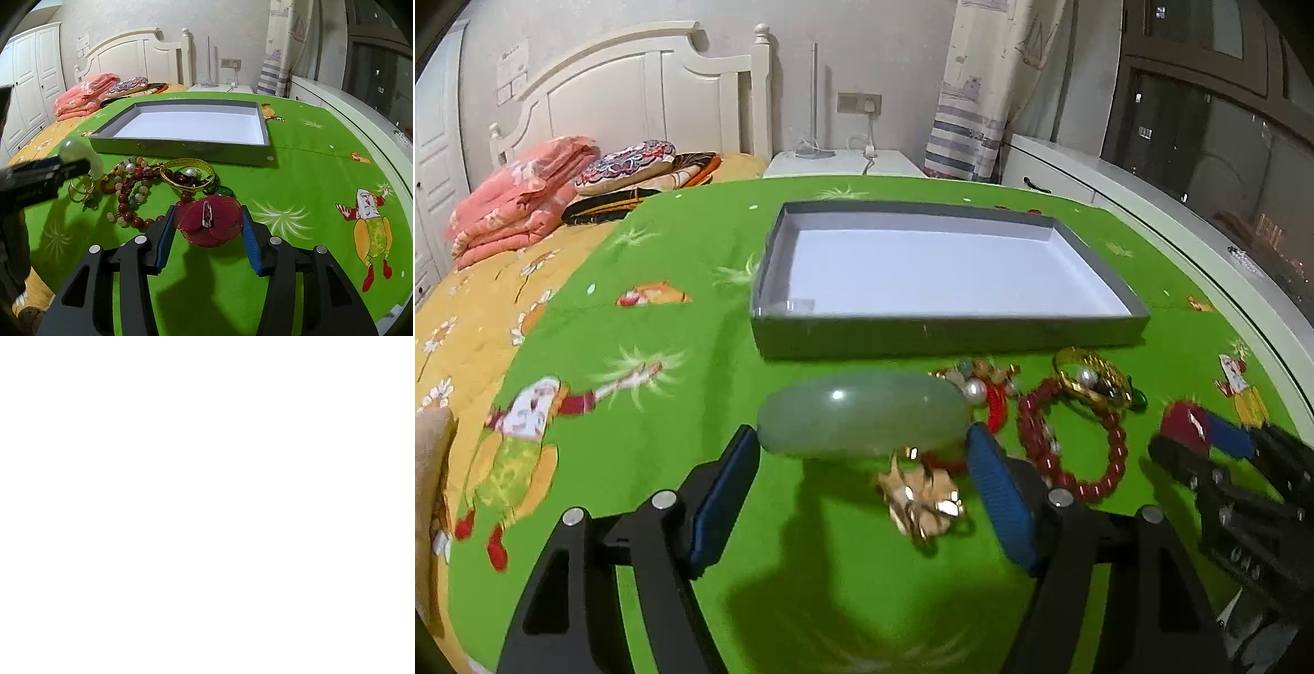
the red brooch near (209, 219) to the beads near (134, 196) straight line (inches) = 4
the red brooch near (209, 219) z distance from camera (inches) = 4
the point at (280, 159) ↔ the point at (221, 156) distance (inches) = 3
